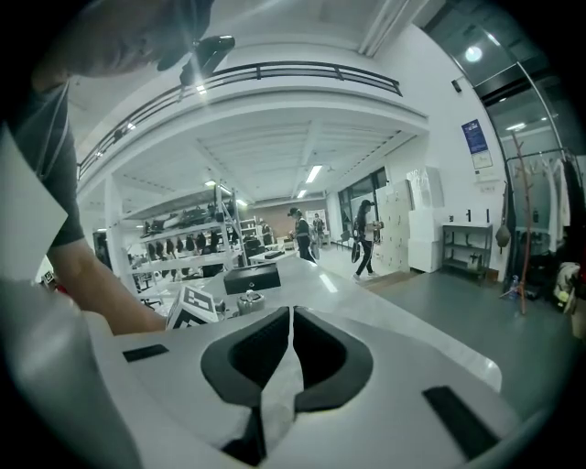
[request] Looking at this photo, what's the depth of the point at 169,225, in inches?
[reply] Looks like 56.0 inches.
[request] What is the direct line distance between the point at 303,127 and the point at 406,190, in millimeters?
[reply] The distance is about 2169 millimeters.
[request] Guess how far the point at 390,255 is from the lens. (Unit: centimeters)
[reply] Somewhere near 275.0 centimeters.
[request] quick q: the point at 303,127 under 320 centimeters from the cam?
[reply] Yes
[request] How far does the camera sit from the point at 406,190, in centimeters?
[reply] Close to 203.4 centimeters.
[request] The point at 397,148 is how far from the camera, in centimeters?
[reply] I'd say 227.5 centimeters.
